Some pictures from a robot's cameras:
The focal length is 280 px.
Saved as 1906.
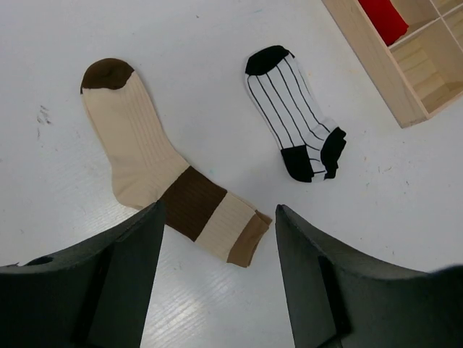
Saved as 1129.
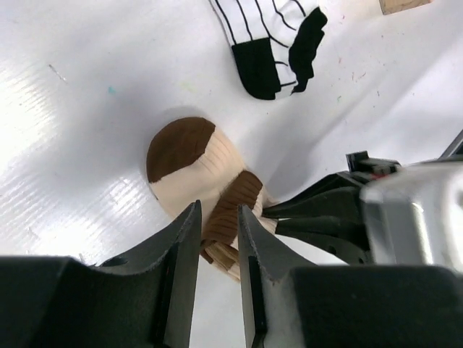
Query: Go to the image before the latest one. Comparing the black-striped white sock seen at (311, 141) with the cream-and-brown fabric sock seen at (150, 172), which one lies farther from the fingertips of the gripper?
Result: The black-striped white sock.
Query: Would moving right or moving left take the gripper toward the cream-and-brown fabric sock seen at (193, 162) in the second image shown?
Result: Left.
